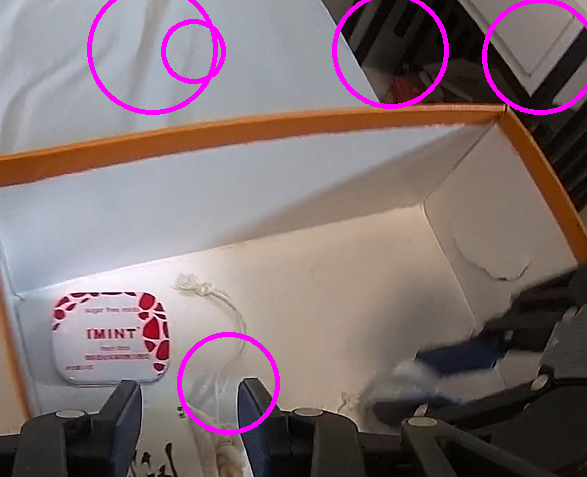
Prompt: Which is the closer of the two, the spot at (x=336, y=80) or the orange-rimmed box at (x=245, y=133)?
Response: the orange-rimmed box at (x=245, y=133)

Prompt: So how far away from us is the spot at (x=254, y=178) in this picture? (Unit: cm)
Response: 24.4cm

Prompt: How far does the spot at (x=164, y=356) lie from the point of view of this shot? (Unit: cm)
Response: 23.6cm

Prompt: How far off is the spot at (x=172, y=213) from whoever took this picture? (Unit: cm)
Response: 24.0cm

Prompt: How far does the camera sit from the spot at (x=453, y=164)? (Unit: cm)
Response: 33.3cm

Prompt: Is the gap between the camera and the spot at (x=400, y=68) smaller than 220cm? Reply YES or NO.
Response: YES

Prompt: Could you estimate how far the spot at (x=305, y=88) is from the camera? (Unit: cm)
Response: 41.4cm

